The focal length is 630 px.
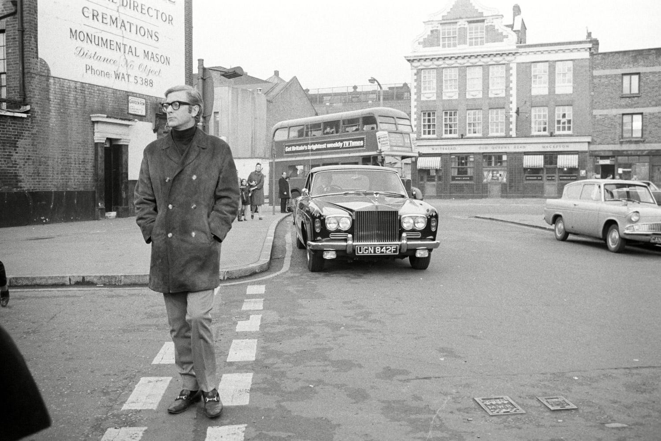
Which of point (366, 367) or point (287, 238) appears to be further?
point (287, 238)

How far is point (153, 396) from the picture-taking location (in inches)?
166

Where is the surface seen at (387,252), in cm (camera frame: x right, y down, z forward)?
(84, 47, 939)

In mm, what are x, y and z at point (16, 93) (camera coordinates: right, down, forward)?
(-8508, -3445, 17172)

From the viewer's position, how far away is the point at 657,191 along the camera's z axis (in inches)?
731

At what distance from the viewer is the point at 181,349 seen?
4102 millimetres

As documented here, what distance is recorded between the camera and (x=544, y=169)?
148 feet

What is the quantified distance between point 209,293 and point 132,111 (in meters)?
18.6

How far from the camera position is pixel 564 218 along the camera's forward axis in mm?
14766

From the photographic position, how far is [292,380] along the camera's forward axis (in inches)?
178

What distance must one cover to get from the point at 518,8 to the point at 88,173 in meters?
44.5

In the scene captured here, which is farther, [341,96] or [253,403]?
[341,96]

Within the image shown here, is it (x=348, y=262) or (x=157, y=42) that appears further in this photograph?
(x=157, y=42)

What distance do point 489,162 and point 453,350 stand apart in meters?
43.1

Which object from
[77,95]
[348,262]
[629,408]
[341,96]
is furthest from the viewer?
[341,96]

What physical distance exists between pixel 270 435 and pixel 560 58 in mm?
46810

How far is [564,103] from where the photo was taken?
45.2 m

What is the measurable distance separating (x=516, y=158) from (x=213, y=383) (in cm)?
4466

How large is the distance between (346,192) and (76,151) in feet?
37.7

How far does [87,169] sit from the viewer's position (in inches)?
765

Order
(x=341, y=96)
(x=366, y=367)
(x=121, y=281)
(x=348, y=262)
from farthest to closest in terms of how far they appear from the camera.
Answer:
(x=341, y=96)
(x=348, y=262)
(x=121, y=281)
(x=366, y=367)

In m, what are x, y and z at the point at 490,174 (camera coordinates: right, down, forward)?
(11.77, -3.38, 46.56)

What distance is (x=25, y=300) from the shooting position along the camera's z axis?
7473 millimetres
